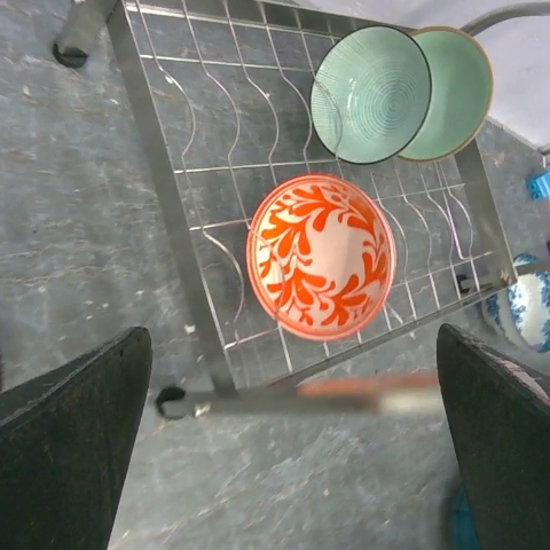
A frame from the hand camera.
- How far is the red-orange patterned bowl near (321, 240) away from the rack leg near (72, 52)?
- 22.1 cm
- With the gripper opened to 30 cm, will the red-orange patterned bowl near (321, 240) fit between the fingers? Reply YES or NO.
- YES
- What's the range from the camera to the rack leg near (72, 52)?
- 34.8 cm
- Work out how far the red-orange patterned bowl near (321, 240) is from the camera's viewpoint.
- 36.4 cm
